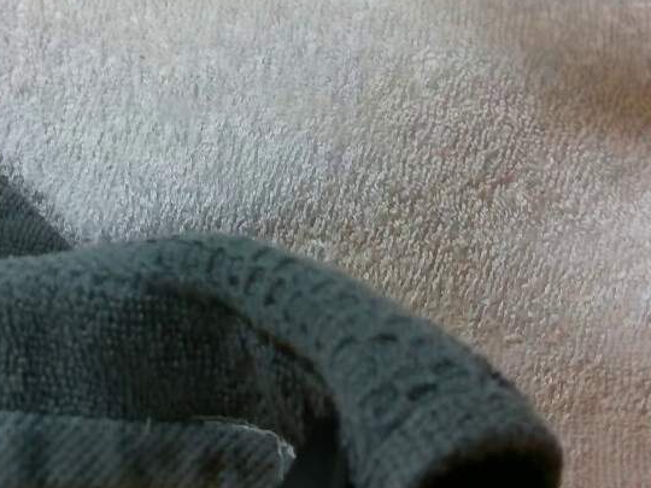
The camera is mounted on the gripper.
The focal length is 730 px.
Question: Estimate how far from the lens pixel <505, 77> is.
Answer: 22.9 centimetres from the camera.

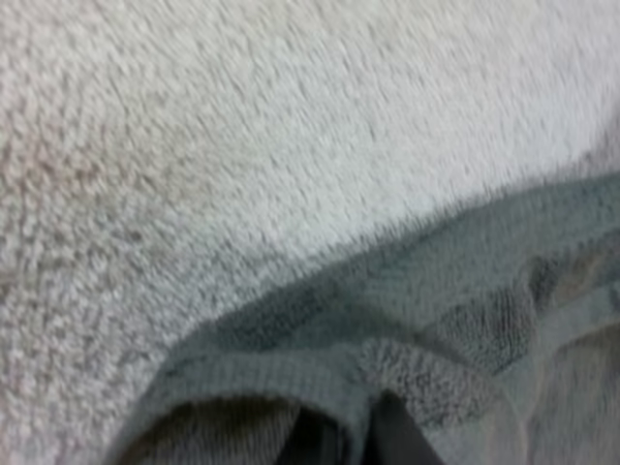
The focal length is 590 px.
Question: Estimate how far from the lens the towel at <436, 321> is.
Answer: 13.6 centimetres from the camera.

